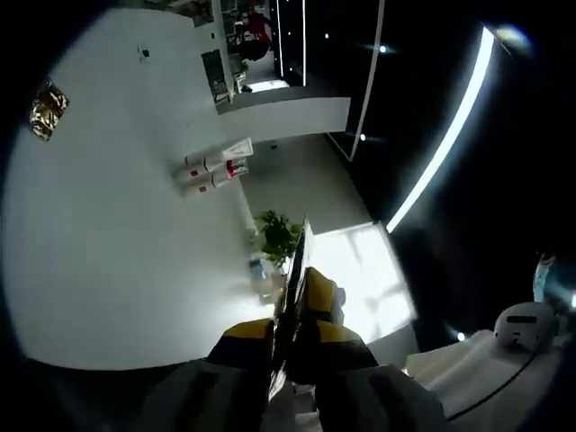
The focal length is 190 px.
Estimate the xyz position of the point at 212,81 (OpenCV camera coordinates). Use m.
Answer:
(-1.314, -2.457, 2.075)

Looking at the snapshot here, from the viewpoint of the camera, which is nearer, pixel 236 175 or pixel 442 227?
pixel 236 175

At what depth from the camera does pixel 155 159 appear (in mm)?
273

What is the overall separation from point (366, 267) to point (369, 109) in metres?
2.566

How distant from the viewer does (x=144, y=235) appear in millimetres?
225

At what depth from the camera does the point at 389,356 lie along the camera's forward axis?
84.52 inches

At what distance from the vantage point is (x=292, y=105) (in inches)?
90.62

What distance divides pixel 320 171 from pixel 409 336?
126.91 inches

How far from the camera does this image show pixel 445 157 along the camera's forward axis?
1256 mm

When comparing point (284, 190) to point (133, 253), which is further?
point (284, 190)

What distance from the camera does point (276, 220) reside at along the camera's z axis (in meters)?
1.263

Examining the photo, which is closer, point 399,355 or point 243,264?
point 243,264

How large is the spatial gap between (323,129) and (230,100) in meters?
1.591

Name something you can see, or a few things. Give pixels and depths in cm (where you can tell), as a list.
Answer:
- potted plant (277, 235): 122.5 cm
- white table (107, 234)

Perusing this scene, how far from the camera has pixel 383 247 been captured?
282.6cm

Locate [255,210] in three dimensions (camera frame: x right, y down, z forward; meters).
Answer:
(-0.634, -0.397, 2.955)

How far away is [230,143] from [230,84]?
8.368ft

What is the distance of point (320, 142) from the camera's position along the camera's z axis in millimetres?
3633
